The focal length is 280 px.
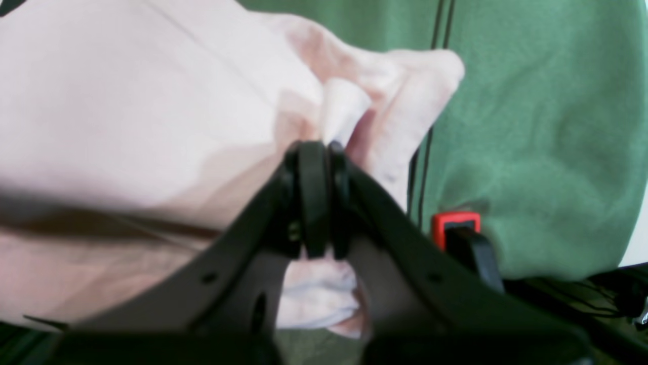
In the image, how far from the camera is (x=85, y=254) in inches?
5.43

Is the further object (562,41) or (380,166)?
(562,41)

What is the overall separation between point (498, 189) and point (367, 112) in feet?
0.387

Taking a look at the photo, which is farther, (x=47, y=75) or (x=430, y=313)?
(x=47, y=75)

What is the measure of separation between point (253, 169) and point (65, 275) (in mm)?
109

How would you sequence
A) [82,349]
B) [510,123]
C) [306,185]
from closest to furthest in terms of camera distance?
[82,349], [306,185], [510,123]

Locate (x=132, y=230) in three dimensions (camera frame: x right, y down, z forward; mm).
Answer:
(-93, 23, 134)

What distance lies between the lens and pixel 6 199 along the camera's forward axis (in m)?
0.116

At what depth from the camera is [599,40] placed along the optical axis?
0.605 ft

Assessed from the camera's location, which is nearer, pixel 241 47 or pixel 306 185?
pixel 306 185

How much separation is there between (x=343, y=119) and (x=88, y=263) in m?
0.144

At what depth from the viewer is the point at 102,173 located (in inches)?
4.72

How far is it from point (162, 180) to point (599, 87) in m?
0.278

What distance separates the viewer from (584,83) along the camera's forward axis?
0.186m

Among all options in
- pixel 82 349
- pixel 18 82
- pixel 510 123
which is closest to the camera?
pixel 82 349

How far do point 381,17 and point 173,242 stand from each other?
0.161 metres

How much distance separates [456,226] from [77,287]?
0.686 feet

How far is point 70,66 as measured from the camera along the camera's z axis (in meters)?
0.129

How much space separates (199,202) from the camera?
0.127m

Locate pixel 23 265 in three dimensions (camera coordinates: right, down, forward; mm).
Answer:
(-148, 40, 133)

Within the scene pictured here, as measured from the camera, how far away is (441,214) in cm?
17.2

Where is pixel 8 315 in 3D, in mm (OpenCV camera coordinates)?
(-155, 65, 132)

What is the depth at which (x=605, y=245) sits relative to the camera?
0.204 metres
